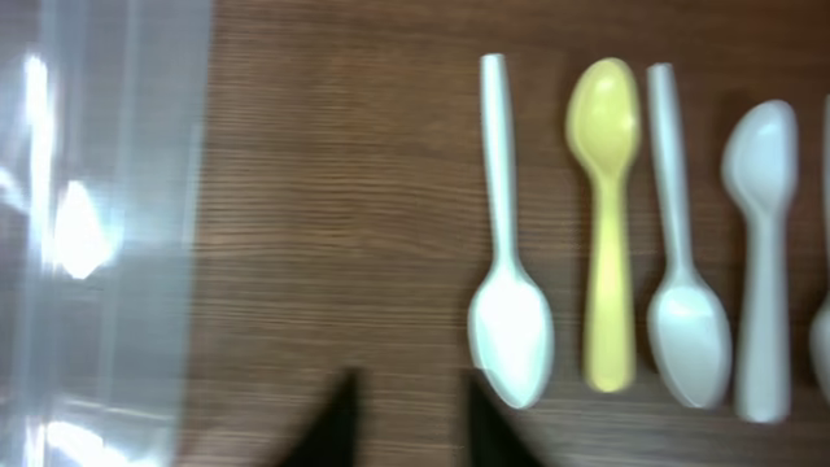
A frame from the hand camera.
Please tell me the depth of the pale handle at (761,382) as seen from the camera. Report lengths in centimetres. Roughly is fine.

about 21 cm

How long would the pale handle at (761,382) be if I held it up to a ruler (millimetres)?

about 101 mm

